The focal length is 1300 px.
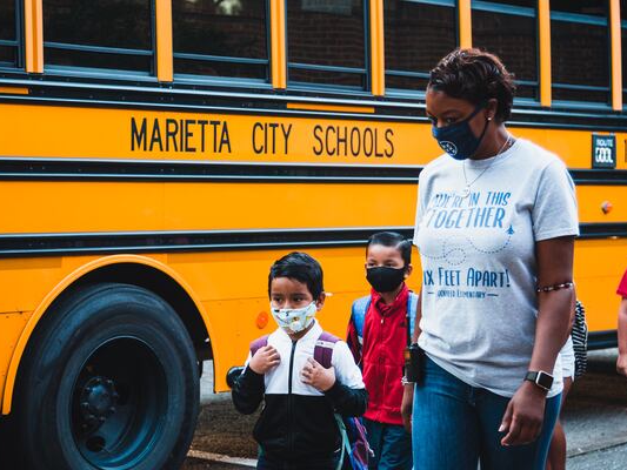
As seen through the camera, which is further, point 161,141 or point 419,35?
point 419,35

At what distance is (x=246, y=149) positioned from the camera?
6.64 meters

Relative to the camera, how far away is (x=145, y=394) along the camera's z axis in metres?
6.34

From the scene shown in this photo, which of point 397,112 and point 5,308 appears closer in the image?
point 5,308

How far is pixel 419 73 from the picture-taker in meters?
7.61

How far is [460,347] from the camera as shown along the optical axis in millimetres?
3475

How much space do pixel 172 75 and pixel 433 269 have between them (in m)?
3.10

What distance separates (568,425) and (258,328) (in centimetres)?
268

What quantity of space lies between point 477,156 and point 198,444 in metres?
4.55

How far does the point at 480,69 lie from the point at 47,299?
291 centimetres

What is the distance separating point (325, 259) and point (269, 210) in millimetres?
460

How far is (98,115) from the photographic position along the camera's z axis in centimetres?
605

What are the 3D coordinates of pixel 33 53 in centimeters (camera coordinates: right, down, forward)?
(-126, -82, 586)

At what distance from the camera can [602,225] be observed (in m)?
8.70

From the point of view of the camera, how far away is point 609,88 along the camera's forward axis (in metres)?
8.90

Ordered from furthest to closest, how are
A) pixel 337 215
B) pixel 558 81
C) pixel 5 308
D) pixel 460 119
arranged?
pixel 558 81 > pixel 337 215 > pixel 5 308 > pixel 460 119

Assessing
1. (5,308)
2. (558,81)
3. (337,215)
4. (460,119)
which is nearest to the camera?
(460,119)

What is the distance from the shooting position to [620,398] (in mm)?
9661

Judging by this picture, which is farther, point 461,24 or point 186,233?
point 461,24

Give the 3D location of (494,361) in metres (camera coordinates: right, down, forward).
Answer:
(0.48, 0.33, 3.42)

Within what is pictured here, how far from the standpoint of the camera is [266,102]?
674cm

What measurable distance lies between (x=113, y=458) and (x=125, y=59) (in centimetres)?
191

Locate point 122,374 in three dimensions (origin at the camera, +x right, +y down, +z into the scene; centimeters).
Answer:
(-93, 68, 634)
